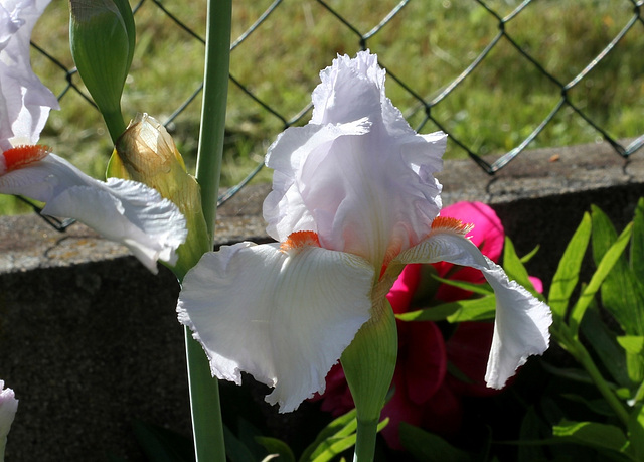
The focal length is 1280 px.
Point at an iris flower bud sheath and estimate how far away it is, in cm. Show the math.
Location: (165, 178)
Edges: (131, 122), (203, 253)
Apparent span = √((203 - 131)² + (253 - 122)²) = 149 px
True span ≈ 5.2 cm
Depth = focal length · true span / apparent span = 1280 · 5.2 / 149 = 44.7 cm
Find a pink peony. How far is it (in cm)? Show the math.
Location: (429, 343)
Edges: (390, 446), (491, 210)
Apparent span = √((491 - 390)² + (446 - 210)²) = 257 px
True span ≈ 13.4 cm
Depth = focal length · true span / apparent span = 1280 · 13.4 / 257 = 66.7 cm
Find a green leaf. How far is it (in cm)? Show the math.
Location: (599, 277)
Edges: (571, 327), (631, 224)
Apparent span = √((631 - 571)² + (327 - 224)²) = 119 px
True span ≈ 6.1 cm
Depth = focal length · true span / apparent span = 1280 · 6.1 / 119 = 65.6 cm
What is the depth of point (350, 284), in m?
0.43
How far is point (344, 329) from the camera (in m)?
0.42
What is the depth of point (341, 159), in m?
0.45
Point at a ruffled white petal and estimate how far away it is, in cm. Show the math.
Location: (354, 168)
Edges: (346, 57), (364, 257)
Apparent span = √((364 - 346)² + (257 - 57)²) = 201 px
True span ≈ 7.1 cm
Depth = focal length · true span / apparent span = 1280 · 7.1 / 201 = 45.2 cm
